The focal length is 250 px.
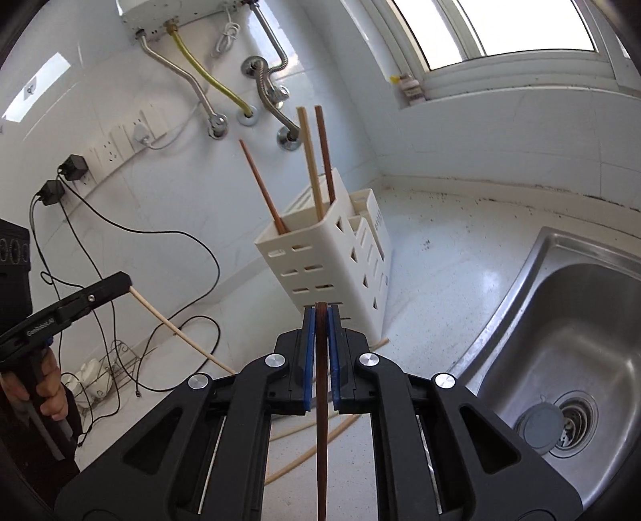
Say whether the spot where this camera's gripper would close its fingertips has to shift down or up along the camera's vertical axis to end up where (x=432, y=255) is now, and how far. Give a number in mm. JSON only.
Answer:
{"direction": "up", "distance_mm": 32}

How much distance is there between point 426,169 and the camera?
53.8cm

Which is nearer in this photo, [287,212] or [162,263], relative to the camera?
[287,212]

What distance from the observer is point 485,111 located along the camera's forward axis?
31.1 cm

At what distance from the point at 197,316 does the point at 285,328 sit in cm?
27.7

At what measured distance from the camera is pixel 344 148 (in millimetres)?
612

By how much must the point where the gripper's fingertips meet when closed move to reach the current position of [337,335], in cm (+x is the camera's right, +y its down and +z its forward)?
(0.6, -0.5, -3.8)

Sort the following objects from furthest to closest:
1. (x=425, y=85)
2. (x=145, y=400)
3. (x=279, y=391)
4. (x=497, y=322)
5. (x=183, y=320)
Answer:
(x=183, y=320) → (x=425, y=85) → (x=145, y=400) → (x=497, y=322) → (x=279, y=391)

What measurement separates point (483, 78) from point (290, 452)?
2.170ft

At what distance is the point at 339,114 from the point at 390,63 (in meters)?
0.20

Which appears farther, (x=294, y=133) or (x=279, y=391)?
(x=294, y=133)

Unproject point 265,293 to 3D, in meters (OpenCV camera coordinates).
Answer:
(-0.111, 0.082, 0.496)

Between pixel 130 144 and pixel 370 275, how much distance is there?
53.6 cm

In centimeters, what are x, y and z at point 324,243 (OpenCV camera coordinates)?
(0.5, -0.9, 20.6)

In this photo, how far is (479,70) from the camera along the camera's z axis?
11.97 inches

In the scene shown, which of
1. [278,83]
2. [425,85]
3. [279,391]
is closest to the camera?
[279,391]

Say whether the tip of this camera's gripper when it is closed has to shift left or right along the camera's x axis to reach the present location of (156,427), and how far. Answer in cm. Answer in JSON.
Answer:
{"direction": "left", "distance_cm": 4.5}

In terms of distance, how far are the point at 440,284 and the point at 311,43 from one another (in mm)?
657

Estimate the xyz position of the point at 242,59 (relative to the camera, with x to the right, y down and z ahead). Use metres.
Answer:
(-0.181, -0.458, 0.429)

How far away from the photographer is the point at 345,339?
91 mm

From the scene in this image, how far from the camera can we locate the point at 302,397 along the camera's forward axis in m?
0.06

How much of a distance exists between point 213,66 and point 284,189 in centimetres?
35.9

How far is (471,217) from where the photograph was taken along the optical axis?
0.39 metres

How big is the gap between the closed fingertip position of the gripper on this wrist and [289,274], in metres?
0.11

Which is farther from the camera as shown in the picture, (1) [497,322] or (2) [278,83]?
(2) [278,83]

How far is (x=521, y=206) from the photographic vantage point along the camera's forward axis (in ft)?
1.11

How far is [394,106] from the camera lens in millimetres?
489
